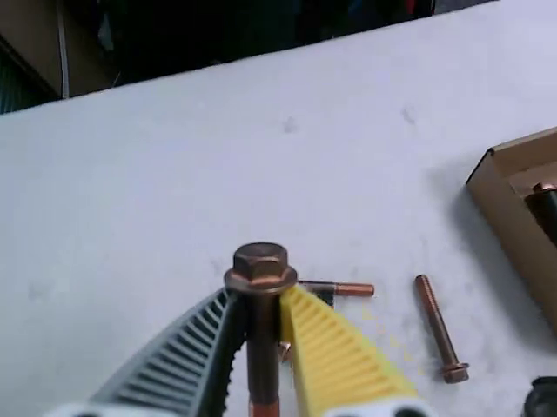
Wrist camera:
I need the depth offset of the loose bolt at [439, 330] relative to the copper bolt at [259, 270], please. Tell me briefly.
Roughly 159 mm farther from the camera.
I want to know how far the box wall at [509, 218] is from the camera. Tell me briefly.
287 mm.
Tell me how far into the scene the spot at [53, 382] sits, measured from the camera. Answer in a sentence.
It's 280 mm away.
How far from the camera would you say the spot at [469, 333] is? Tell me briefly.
Approximately 279 mm.
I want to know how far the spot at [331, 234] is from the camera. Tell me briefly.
Depth: 321 mm.
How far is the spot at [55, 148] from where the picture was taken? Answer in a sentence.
I'd say 382 mm.
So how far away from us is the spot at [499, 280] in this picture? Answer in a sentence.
I'd say 296 mm.
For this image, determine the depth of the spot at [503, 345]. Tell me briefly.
Close to 274 mm.
